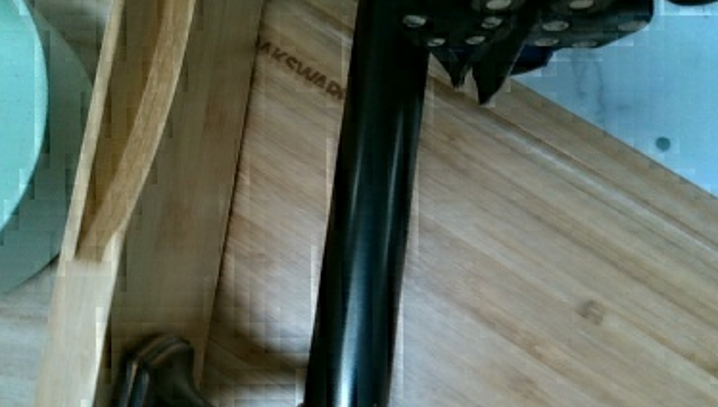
[request] Compute the norm of the vector from the spot at pixel x=18, y=123 to the spot at pixel x=294, y=292. I need it in centimetres.
[reply] 11.9 cm
[request] Is the spot at pixel x=461, y=310 less than 10 cm out from the lens? (Y/N)
[reply] N
[request] Compute the depth of the spot at pixel x=592, y=265 in camera coordinates. I need it in centimetres.
[reply] 22.3 cm
